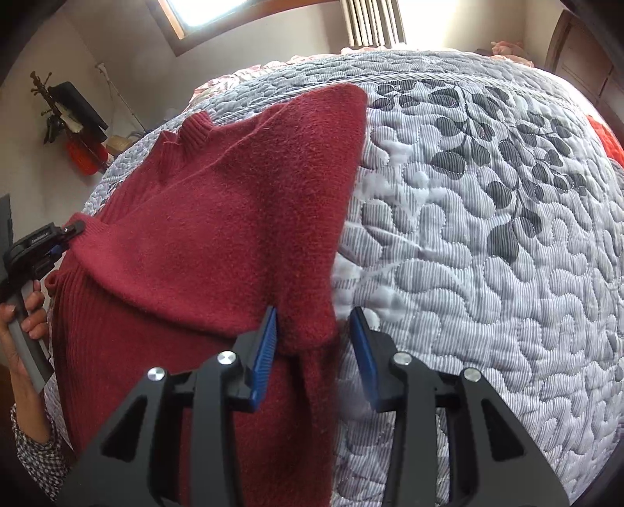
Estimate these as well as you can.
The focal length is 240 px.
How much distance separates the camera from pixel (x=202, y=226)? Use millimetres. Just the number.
167
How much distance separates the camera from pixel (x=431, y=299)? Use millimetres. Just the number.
115
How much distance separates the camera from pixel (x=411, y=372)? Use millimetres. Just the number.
69
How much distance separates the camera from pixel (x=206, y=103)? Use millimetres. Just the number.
309
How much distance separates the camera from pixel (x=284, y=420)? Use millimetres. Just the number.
107
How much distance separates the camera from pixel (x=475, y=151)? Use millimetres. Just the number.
127
